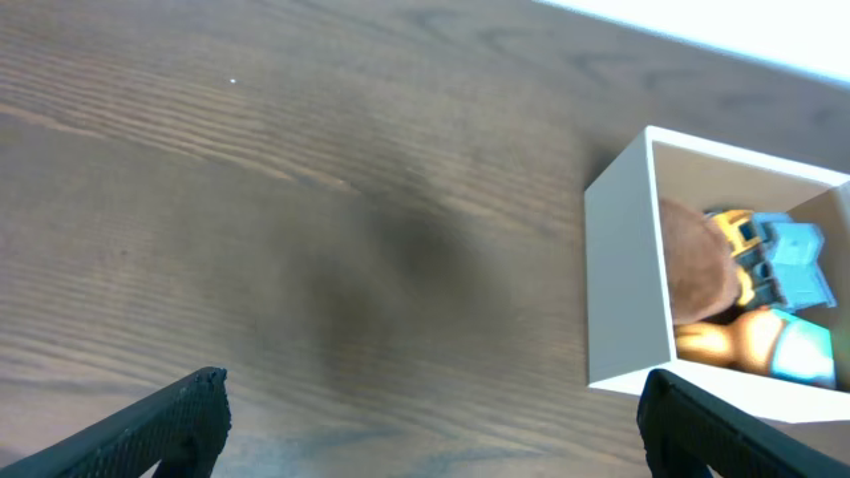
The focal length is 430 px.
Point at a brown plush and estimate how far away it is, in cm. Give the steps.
Pixel: (704, 286)
Edges: (692, 208), (708, 316)
Apparent size = √((708 - 692)² + (316 - 208)²) = 109 px
Actual size ≈ 8.0 cm
Depth = focal length · actual size / apparent size = 430 · 8.0 / 109 = 31.6 cm
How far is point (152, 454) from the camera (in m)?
0.074
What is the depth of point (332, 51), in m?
0.446
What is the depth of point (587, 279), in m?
0.381
